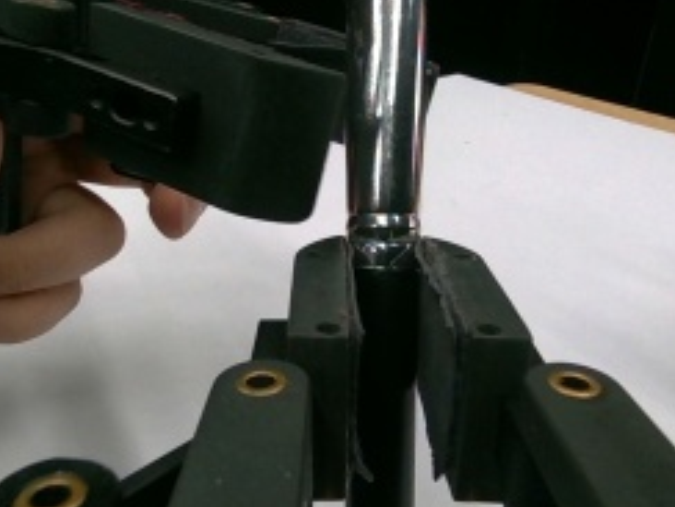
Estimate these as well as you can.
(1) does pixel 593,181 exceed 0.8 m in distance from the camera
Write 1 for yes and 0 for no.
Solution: 0
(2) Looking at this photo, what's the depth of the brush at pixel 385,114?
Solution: From the viewpoint of this photo, the brush at pixel 385,114 is 0.087 m away.
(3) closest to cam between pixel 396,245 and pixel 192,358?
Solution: Between pixel 192,358 and pixel 396,245, the nearer to the camera turns out to be pixel 396,245.
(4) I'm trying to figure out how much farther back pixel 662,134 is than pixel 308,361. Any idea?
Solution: Depth-wise, pixel 662,134 exceeds pixel 308,361 by 0.375 m.
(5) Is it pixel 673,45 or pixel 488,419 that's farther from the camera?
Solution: Of pixel 673,45 and pixel 488,419, the one sitting further away is pixel 673,45.
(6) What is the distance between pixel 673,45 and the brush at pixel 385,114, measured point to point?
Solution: The distance from pixel 673,45 to the brush at pixel 385,114 is 1.456 m.
